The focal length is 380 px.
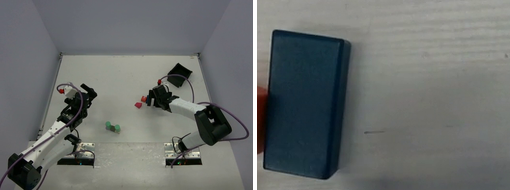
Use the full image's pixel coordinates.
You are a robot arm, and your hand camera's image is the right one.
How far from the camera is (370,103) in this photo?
170 millimetres

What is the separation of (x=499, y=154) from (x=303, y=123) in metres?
0.085

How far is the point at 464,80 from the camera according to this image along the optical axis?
0.534 feet

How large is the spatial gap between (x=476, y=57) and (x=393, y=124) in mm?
46

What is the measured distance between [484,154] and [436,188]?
0.088 feet

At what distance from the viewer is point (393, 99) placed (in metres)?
0.168

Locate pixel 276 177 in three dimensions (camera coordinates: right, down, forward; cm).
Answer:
(-5.0, 3.9, 18.0)

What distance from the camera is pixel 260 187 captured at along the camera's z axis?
18.2cm

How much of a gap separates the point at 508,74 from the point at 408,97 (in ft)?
0.145

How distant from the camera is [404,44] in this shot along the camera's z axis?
16.6 cm

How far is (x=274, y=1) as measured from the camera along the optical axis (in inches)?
6.88

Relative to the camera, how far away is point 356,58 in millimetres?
170

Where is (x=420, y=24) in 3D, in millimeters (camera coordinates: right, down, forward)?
(16, -29, 165)

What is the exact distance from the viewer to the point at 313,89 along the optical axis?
0.524ft
